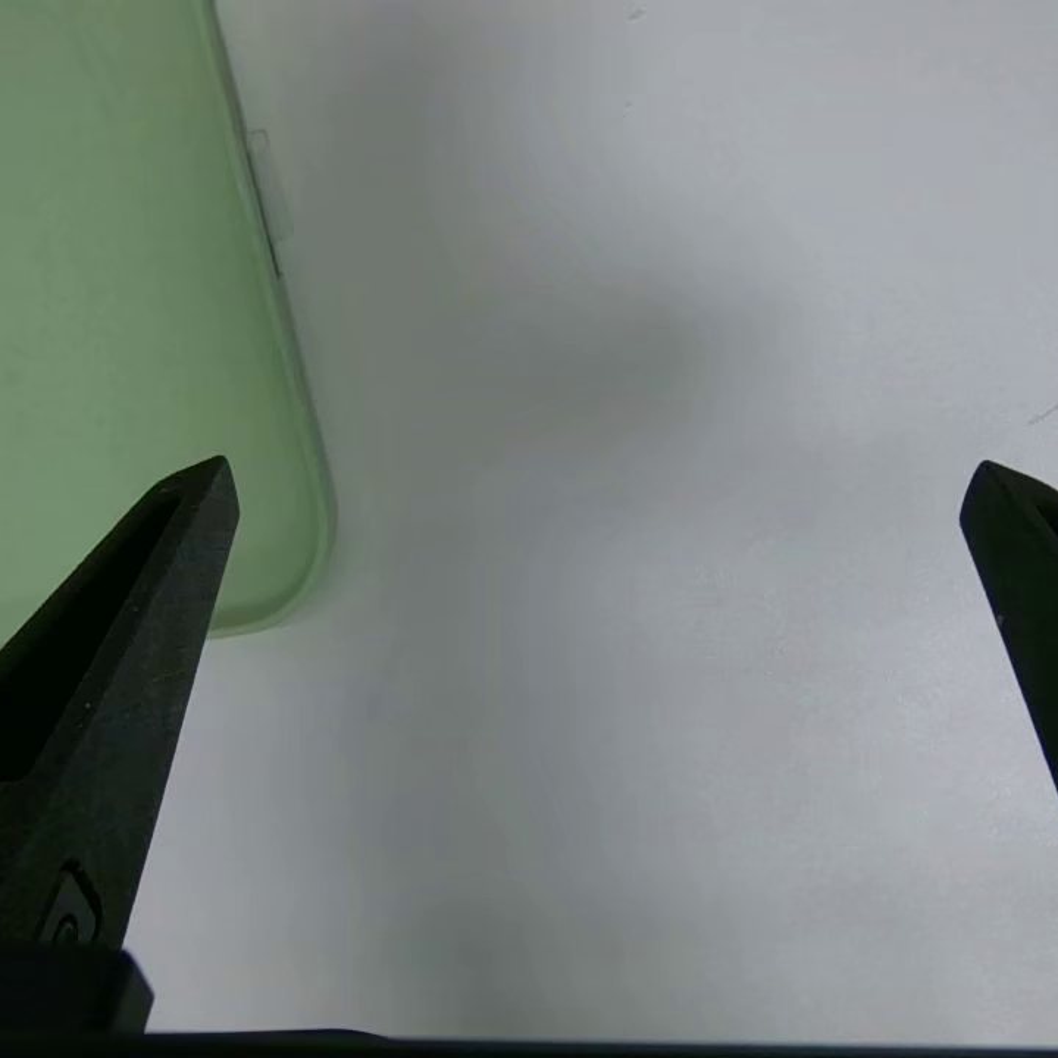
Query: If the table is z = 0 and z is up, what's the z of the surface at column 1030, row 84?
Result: ~0.0 inches
